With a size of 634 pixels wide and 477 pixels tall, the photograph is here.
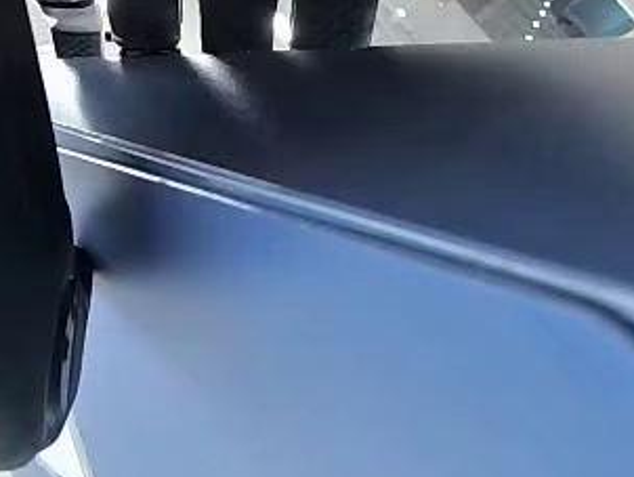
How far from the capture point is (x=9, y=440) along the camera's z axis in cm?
7.2

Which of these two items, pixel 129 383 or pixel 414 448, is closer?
pixel 414 448

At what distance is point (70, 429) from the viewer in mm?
136

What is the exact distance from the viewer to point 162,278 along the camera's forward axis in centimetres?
8.6

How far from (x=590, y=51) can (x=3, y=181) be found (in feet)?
0.25

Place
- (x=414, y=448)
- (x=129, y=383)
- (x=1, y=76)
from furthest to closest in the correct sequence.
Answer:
1. (x=129, y=383)
2. (x=414, y=448)
3. (x=1, y=76)

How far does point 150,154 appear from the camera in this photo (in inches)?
3.05

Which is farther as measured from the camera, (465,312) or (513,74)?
(513,74)

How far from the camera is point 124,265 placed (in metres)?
0.09

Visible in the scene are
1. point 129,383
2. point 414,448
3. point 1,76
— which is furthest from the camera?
point 129,383

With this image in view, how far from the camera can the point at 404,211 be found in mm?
61

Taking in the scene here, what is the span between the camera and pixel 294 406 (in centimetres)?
8.3

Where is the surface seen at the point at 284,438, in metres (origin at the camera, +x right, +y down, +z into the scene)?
(-0.005, 0.027, 0.090)

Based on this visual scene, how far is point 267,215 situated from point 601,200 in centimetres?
3.0

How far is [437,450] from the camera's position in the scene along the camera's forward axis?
71mm

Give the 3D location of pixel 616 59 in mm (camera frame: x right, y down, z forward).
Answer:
(38, -24, 87)

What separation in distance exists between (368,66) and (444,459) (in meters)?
0.06

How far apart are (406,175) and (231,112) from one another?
3.0 centimetres

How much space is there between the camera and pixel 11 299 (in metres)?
0.06

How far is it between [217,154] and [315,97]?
20mm

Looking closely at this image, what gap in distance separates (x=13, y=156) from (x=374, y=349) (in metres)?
0.04

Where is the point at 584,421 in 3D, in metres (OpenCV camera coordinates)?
(0.021, 0.014, 0.057)

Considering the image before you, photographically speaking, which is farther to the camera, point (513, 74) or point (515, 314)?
point (513, 74)
